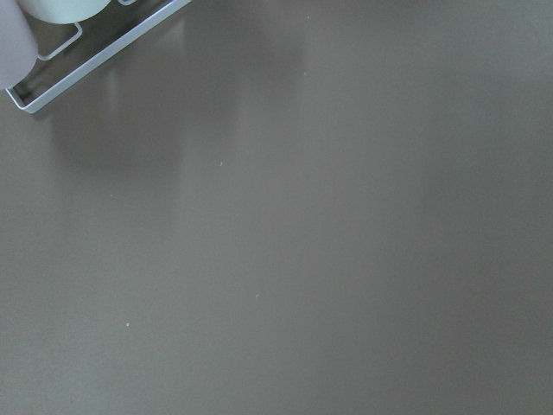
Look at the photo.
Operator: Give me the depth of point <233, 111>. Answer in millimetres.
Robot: Approx. 369 millimetres.
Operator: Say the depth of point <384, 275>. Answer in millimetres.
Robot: Approx. 364 millimetres.
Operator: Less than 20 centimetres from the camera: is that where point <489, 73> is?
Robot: No.
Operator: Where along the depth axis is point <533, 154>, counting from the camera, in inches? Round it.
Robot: Approx. 14 inches.
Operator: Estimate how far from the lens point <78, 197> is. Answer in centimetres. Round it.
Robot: Approx. 37 centimetres.
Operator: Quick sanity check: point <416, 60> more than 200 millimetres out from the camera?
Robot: Yes.
